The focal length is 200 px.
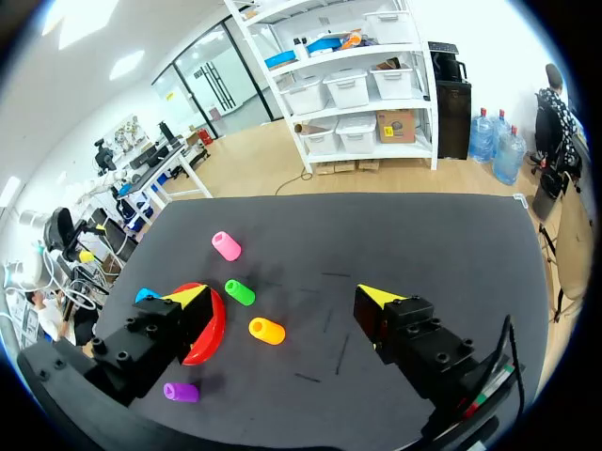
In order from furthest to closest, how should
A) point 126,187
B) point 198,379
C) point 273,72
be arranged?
1. point 126,187
2. point 273,72
3. point 198,379

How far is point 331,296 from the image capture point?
27.5 cm

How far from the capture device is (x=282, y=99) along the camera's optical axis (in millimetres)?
1289

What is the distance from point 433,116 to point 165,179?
4.64 m

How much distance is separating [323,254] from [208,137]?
13.945ft

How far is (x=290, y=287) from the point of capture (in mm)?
312

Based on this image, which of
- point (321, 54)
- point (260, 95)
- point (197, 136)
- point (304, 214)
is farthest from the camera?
point (197, 136)

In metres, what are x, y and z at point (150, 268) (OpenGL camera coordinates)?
(-0.440, -0.154, -0.501)

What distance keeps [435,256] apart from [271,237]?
12.03 inches

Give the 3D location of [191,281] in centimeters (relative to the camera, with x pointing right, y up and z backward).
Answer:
(-22.5, -14.2, -40.1)

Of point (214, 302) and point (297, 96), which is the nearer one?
point (214, 302)

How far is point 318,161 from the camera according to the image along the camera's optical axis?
5.289 ft

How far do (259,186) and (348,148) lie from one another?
946 millimetres

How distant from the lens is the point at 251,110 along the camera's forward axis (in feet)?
10.60

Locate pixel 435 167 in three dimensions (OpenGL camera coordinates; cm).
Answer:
(115.1, 40.9, -121.8)

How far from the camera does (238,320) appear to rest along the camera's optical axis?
0.982 feet

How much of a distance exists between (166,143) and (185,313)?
7.966 ft

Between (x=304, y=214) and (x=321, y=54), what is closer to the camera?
(x=304, y=214)

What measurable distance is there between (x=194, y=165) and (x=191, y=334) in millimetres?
3867

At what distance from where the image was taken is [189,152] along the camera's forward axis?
10.279 feet

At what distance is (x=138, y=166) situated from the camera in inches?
75.66

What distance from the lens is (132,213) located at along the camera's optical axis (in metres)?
2.49

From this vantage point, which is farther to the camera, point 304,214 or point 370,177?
point 370,177
